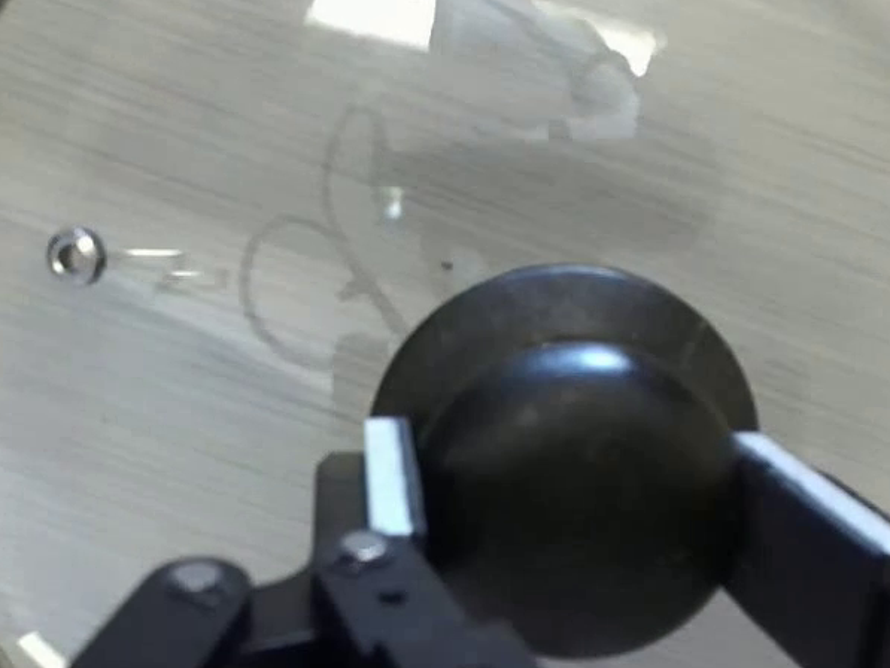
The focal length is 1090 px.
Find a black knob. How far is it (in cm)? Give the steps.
Pixel: (583, 500)
Edges: (509, 272), (656, 641)
Apparent size = √((656 - 509)² + (641 - 272)²) = 397 px
True size ≈ 5.7 cm
Distance from the camera = focal length · true size / apparent size = 1090 · 5.7 / 397 = 15.6 cm
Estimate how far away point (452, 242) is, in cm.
25.8
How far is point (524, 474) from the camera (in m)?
0.144
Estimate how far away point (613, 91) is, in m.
0.246
